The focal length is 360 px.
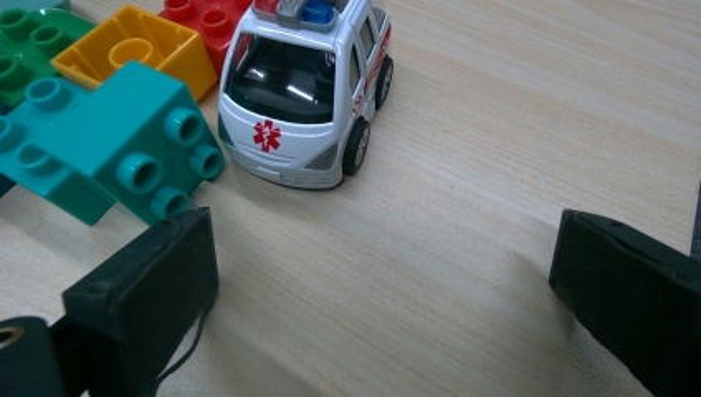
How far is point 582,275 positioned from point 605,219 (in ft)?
0.042

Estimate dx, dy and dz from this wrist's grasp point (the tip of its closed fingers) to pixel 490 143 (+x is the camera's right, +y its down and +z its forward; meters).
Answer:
(0.038, -0.025, 0.007)

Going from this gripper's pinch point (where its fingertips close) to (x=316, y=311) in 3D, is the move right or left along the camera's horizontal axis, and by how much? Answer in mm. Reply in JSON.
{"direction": "left", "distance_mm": 18}

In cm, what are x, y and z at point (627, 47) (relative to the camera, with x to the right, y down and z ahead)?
(11.0, -6.0, 14.1)

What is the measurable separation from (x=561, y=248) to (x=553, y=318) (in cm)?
2.4

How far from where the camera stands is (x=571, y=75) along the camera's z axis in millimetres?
134

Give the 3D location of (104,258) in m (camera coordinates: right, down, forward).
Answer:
(-0.070, 0.017, 0.102)

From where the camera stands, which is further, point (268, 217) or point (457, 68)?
point (457, 68)

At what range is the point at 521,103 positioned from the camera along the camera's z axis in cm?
12.8

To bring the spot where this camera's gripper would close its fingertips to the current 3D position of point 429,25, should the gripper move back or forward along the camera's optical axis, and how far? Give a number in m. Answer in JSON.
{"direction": "forward", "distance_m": 0.036}

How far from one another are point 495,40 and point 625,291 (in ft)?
0.370

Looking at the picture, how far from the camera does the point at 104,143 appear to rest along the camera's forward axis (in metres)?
0.082

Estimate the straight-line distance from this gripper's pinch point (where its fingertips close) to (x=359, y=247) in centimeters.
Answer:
1.3

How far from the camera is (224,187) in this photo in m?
0.113

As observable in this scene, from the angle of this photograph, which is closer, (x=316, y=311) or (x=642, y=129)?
(x=316, y=311)

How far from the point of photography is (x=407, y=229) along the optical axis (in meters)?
0.105

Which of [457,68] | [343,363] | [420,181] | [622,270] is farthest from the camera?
[457,68]

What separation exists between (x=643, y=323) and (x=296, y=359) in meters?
0.072

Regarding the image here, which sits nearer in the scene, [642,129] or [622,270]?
[622,270]

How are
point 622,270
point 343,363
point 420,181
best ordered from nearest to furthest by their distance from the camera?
1. point 622,270
2. point 343,363
3. point 420,181

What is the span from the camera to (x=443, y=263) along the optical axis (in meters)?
0.100

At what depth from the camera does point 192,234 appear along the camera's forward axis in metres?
0.072

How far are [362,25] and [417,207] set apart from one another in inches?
2.11

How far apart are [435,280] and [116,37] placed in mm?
127

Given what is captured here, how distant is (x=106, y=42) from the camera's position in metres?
0.115

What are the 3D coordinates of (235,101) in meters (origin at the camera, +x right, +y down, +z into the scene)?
(-0.031, -0.026, 0.097)

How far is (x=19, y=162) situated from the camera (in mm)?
91
